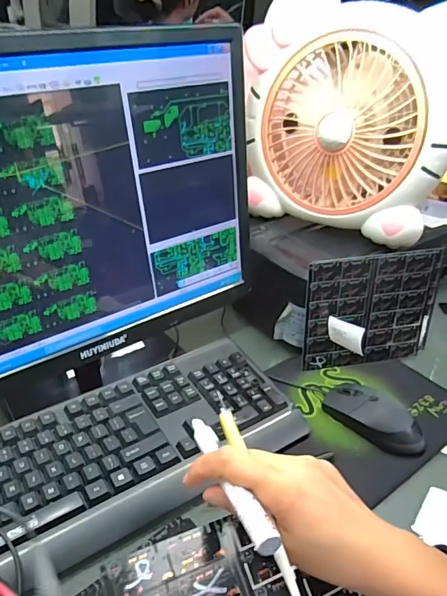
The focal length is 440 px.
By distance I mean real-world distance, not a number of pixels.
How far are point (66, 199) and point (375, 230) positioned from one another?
1.244 feet

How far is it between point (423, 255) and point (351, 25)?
26.7cm

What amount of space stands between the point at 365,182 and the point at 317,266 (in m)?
0.130

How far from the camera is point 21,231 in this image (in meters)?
0.408

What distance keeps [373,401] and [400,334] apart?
14.9 centimetres

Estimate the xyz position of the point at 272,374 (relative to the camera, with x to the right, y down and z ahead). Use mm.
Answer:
(63, 101, 570)

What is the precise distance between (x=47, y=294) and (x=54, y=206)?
84 millimetres

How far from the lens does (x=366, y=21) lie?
53.5 centimetres

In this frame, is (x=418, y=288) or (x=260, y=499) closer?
(x=260, y=499)

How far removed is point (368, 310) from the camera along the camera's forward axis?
572 millimetres

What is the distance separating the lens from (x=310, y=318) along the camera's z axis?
553 millimetres

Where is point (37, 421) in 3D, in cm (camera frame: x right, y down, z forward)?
(-18.8, 12.5, 43.0)

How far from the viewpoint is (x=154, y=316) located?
52.2 cm

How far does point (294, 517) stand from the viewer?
251 millimetres

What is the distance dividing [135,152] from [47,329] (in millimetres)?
195

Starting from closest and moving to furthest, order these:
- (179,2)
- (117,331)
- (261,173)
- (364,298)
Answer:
1. (117,331)
2. (364,298)
3. (261,173)
4. (179,2)

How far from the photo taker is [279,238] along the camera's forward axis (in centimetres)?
62.6

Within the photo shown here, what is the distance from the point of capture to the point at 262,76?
601 mm

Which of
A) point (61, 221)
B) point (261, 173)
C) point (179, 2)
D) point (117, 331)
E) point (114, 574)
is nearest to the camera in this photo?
point (114, 574)

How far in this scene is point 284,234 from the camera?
2.089 feet

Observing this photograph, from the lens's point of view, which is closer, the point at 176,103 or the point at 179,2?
the point at 176,103

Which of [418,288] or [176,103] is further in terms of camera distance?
[418,288]

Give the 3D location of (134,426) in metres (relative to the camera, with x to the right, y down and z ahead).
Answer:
(-0.091, 0.132, 0.436)
